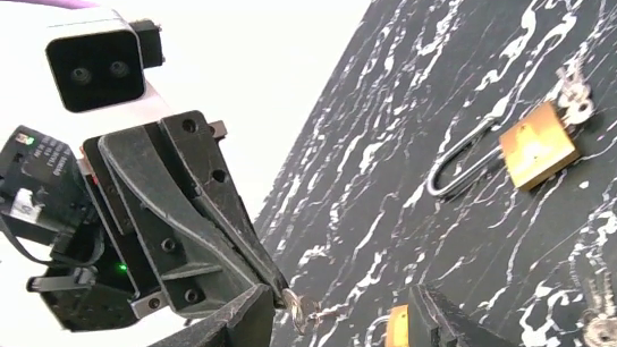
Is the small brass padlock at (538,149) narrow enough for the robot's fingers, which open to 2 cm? no
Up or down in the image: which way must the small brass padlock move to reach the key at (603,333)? down
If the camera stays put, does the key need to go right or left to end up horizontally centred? left
